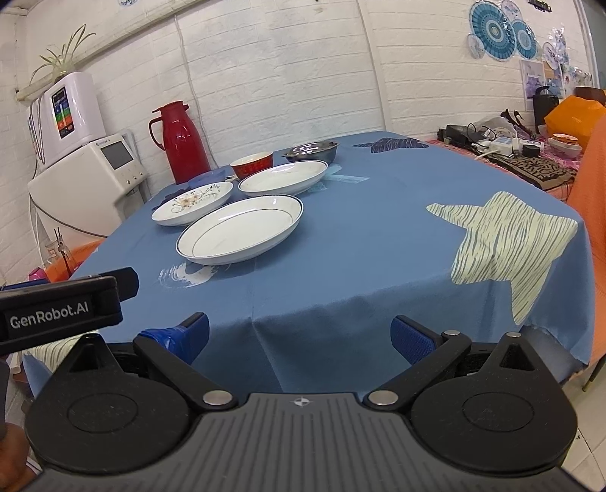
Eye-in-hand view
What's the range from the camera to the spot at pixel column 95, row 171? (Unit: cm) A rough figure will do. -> approx. 73 cm
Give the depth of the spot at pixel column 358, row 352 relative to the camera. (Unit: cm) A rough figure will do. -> approx. 25 cm
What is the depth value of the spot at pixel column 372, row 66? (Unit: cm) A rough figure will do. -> approx. 89 cm
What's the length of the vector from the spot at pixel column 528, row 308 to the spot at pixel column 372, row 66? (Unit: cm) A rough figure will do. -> approx. 99 cm
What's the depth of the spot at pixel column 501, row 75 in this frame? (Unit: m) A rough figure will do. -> approx. 0.90 m
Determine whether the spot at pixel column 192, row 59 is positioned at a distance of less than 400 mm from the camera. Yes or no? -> no
